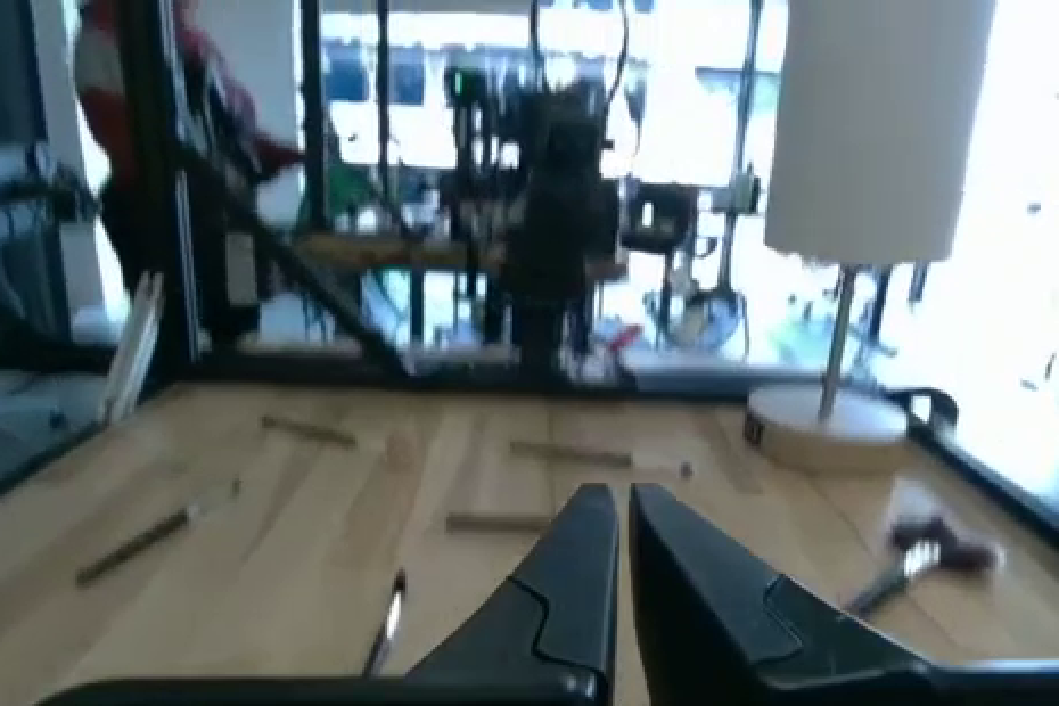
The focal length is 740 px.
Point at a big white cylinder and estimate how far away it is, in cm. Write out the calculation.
Position in the image: (882, 46)
Edges: (780, 111), (972, 133)
Apparent span = sqrt((972 - 780)**2 + (133 - 111)**2) = 193 px
Physical span ~ 14.1 cm
Depth = focal length * physical span / apparent span = 740 * 14.1 / 193 = 54.1 cm
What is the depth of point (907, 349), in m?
4.42
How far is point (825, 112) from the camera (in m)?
0.55
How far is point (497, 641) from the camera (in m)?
0.06
